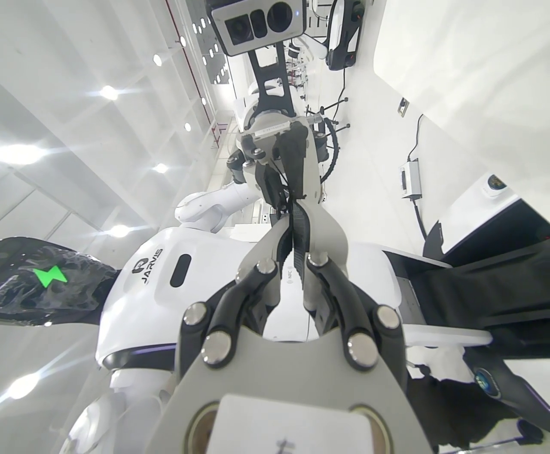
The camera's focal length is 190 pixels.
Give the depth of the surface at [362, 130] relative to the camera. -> 2.31 m.
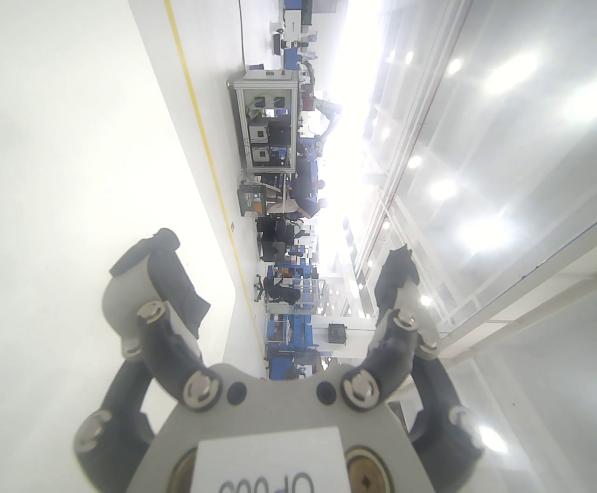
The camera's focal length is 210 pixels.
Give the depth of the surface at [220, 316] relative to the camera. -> 0.78 m.
